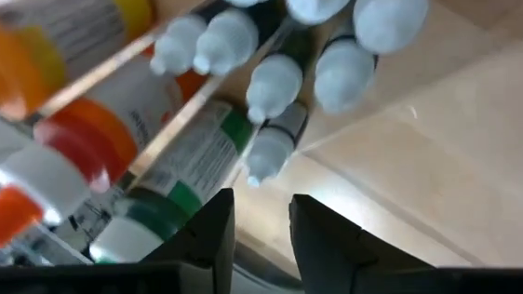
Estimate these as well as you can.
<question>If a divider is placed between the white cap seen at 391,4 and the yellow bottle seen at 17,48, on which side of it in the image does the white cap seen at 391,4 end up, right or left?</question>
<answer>right</answer>
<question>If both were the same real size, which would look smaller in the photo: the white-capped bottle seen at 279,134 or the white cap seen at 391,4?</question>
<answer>the white-capped bottle</answer>
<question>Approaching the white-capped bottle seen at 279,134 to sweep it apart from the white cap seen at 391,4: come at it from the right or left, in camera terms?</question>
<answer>right</answer>
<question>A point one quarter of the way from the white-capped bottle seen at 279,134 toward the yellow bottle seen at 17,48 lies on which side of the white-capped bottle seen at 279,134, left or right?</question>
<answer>left</answer>
